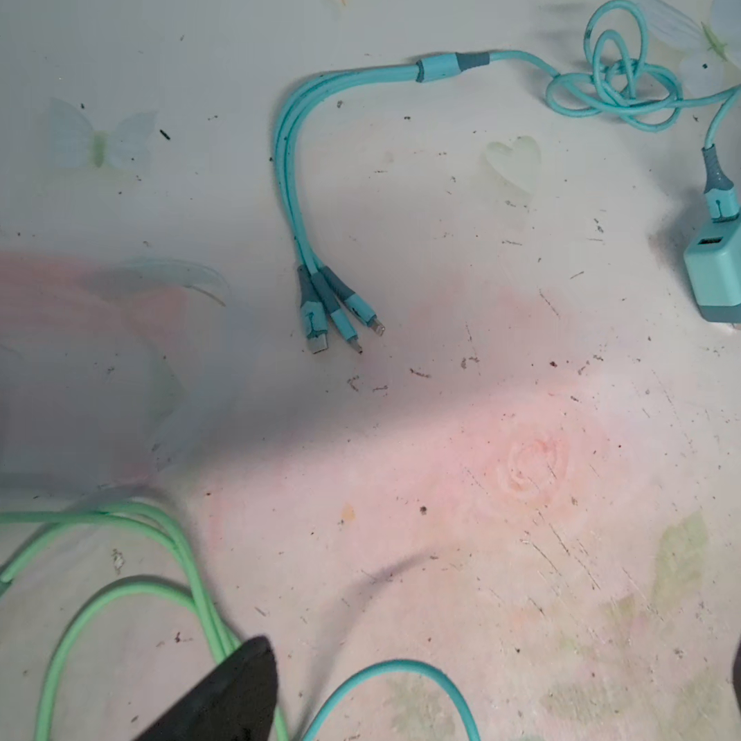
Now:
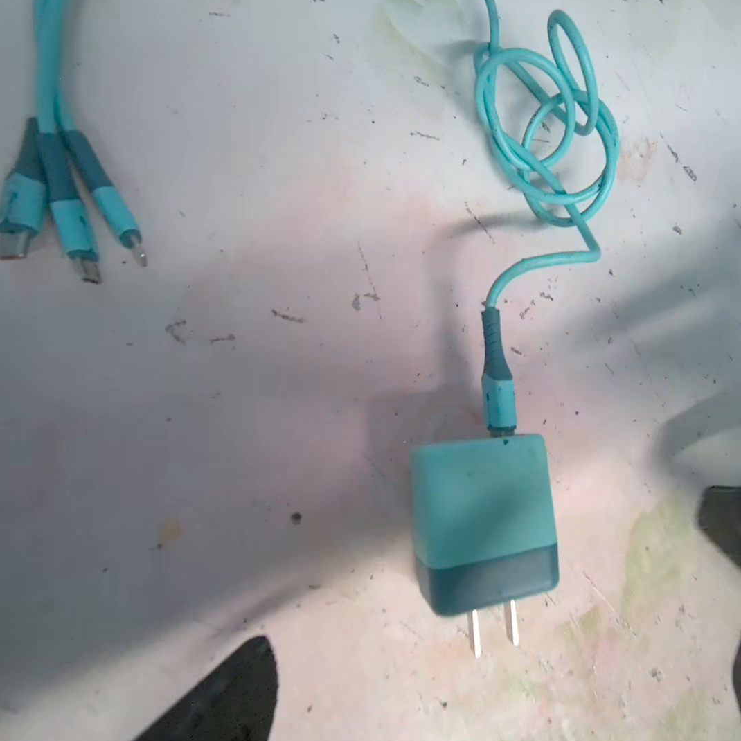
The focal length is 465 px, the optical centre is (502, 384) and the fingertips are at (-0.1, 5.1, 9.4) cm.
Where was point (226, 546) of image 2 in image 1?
[381, 525]
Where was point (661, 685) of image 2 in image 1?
[683, 661]
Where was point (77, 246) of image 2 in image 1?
[351, 334]
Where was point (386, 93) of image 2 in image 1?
[486, 215]
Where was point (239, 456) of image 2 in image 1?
[390, 466]
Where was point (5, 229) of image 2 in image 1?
[312, 335]
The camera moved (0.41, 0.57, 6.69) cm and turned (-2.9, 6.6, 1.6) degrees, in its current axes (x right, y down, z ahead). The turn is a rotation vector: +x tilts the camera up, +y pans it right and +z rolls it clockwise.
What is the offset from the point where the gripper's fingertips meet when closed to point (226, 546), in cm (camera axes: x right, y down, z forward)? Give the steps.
In image 1: (381, 525)
Lens distortion: small
Without the rotation = (381, 525) rotated by (2.9, -6.6, -1.6) degrees = (328, 508)
Parallax in x = 328 − 226 = 102 px
Pixels from centre = 328 − 502 = -174 px
Depth = (focal length × move right − pixels from centre × move ahead) / parallax = (465 × 0.41 − (-174) × 6.69) / 102 = (190.65 − (-1164.06)) / 102 = 1354.71 / 102 = 13.3 cm
Right of the camera ≈ -7.9 cm
Down from the camera ≈ 4.2 cm
Offset = (right, down, depth) − fingertips = (-7.9, 4.2, 13.3) − (-0.1, 5.1, 9.4) = (-7.8, -0.9, 3.9) cm
Between the fingers? no
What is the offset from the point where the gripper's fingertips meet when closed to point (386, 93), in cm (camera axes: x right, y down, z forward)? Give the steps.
In image 1: (486, 215)
Lens distortion: small
Without the rotation = (486, 215) rotated by (2.9, -6.6, -1.6) degrees = (426, 187)
Parallax in y = 187 − 93 = 94 px
Pixels from centre = 187 − 384 = -197 px
Depth = (focal length × move down − pixels from centre × move ahead) / parallax = (465 × 0.57 − (-197) × 6.69) / 94 = (265.05 − (-1317.93)) / 94 = 1582.98 / 94 = 16.8 cm
Right of the camera ≈ -4.2 cm
Down from the camera ≈ -9.8 cm
Offset = (right, down, depth) − fingertips = (-4.2, -9.8, 16.8) − (-0.1, 5.1, 9.4) = (-4.1, -14.9, 7.4) cm
Between the fingers? no
